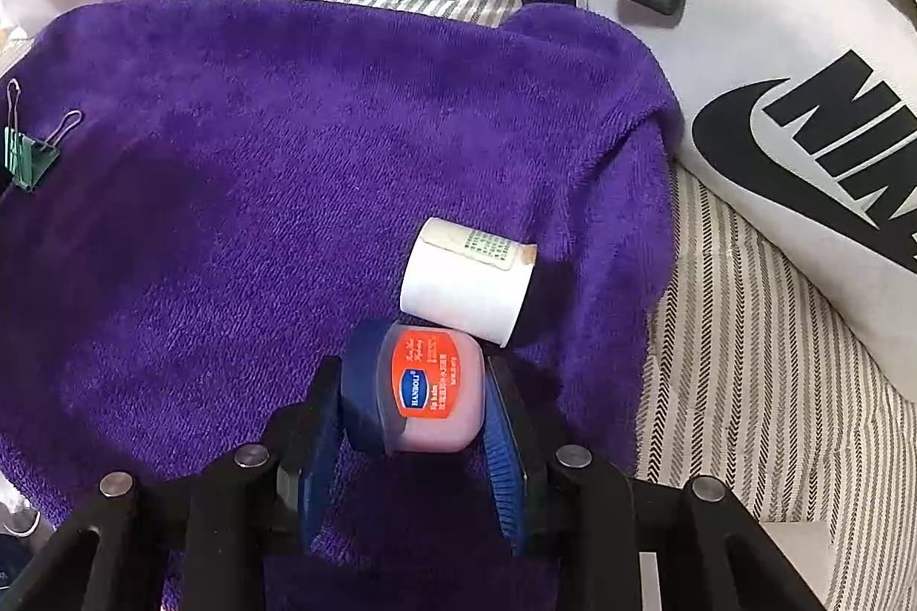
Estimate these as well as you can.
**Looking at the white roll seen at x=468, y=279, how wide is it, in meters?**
0.031 meters.

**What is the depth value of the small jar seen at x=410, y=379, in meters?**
0.107 meters.

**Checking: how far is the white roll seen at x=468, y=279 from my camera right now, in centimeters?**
11.4 centimeters.

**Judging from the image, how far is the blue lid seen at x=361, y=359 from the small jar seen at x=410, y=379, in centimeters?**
1.3 centimeters.

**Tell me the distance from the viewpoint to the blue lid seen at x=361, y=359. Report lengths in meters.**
0.109 meters.

